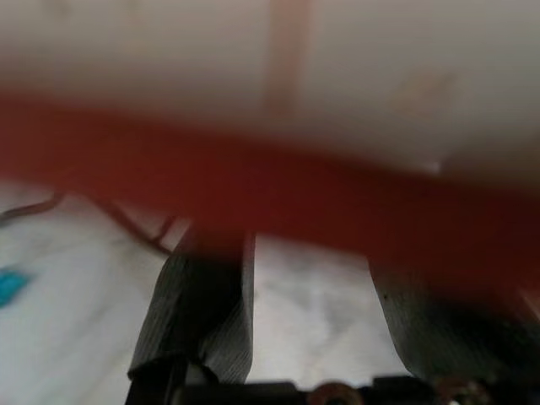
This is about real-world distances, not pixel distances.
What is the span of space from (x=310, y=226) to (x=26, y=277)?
898 millimetres

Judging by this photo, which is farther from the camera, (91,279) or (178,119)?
(91,279)

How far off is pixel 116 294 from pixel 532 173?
0.806 m

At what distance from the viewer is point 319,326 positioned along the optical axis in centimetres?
71.9

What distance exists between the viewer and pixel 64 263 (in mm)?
782

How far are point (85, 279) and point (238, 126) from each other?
805 millimetres

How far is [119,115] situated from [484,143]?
0.121 metres

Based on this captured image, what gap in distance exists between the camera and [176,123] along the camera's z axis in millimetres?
109

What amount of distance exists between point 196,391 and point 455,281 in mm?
54

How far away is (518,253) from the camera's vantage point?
0.241 feet

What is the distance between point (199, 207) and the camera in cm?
9.1

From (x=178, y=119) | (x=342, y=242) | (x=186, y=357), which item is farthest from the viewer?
(x=178, y=119)

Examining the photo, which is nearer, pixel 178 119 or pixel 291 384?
pixel 291 384

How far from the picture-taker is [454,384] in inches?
2.11

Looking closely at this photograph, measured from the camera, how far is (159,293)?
0.068 m

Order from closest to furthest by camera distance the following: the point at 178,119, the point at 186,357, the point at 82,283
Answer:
the point at 186,357 → the point at 178,119 → the point at 82,283

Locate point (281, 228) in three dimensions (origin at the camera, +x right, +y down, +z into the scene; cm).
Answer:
(0.3, 0.7, 8.4)

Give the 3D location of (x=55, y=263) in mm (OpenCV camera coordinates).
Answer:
(-499, 152, 781)

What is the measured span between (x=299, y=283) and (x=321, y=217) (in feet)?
2.330

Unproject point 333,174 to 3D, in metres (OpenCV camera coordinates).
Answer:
(0.017, -0.007, 0.092)

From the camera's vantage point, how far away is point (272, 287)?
763 mm

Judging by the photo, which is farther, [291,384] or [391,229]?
[391,229]

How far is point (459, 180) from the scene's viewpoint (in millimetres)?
89
